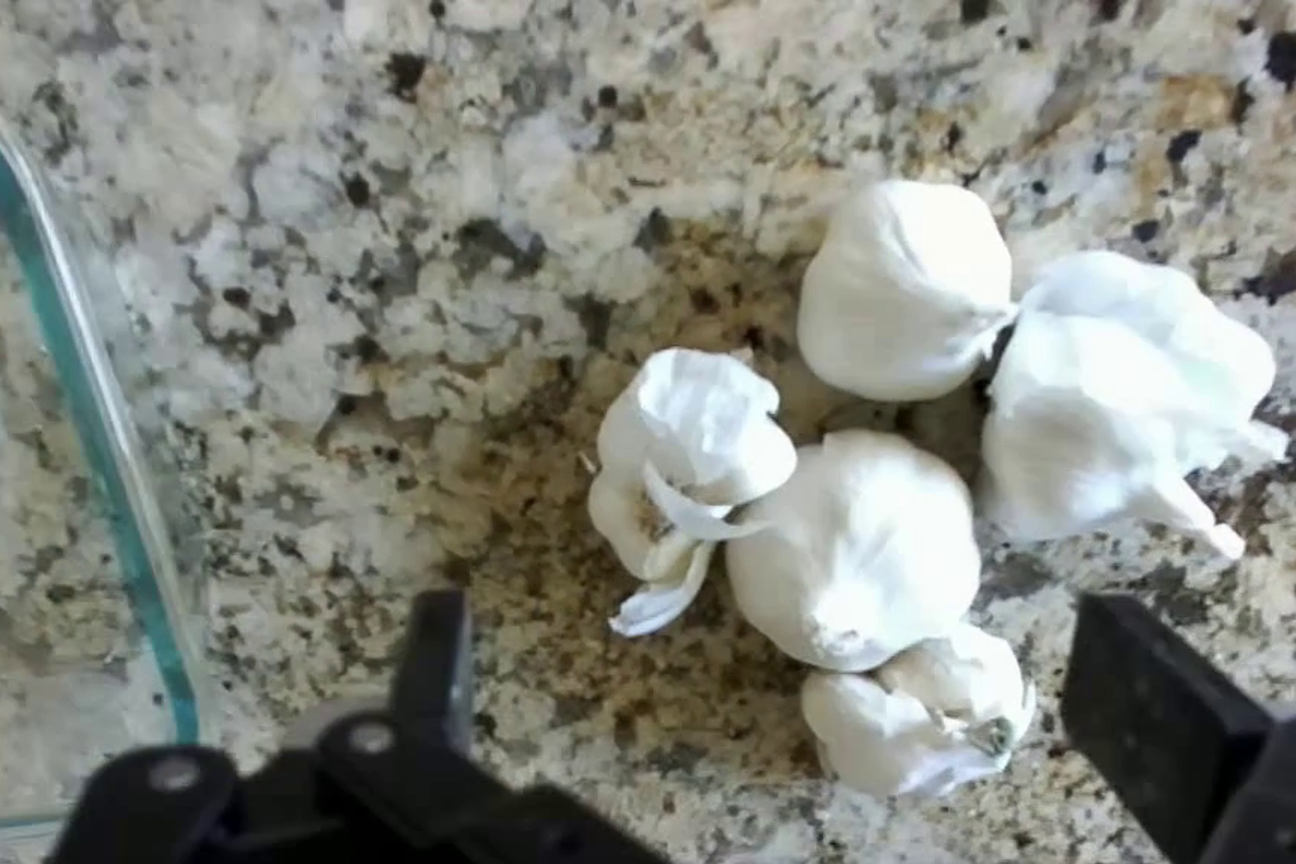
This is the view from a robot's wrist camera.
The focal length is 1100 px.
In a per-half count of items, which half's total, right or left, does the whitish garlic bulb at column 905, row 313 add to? right
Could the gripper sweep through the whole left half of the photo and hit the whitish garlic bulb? no
